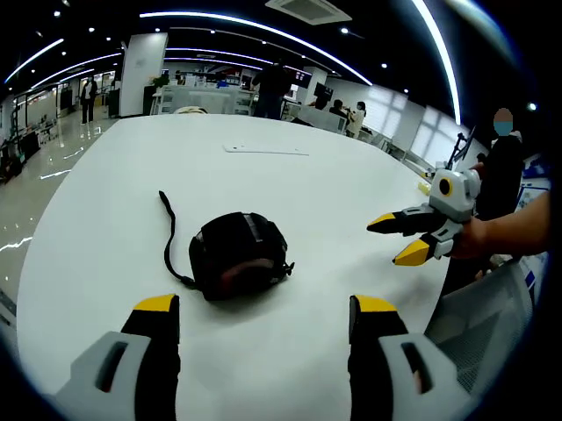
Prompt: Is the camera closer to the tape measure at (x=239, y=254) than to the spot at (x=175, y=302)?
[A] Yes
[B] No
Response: [B]

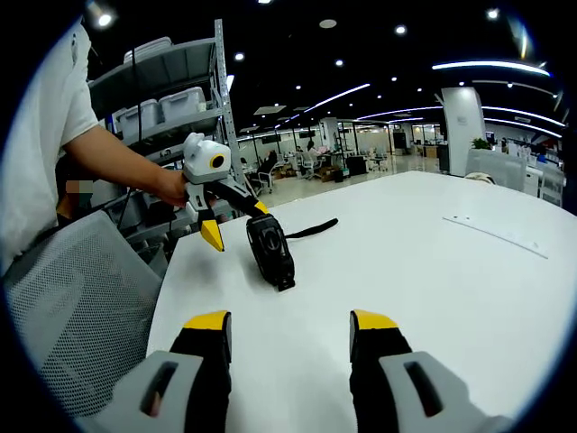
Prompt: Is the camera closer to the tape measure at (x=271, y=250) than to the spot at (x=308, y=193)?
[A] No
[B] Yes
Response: [B]

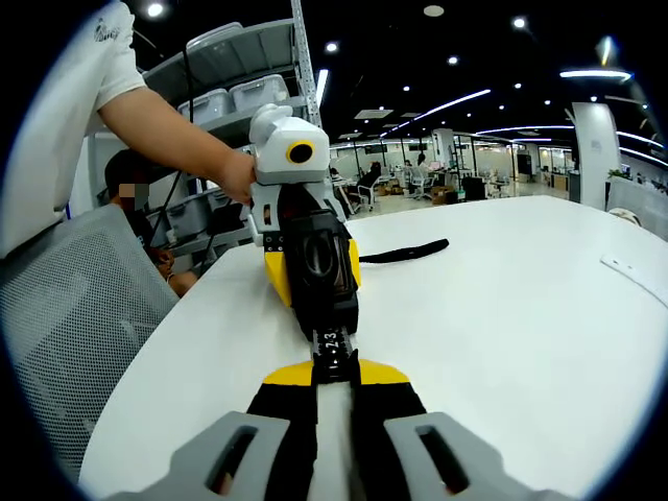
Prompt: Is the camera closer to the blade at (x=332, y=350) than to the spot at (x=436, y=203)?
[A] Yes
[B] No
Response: [A]

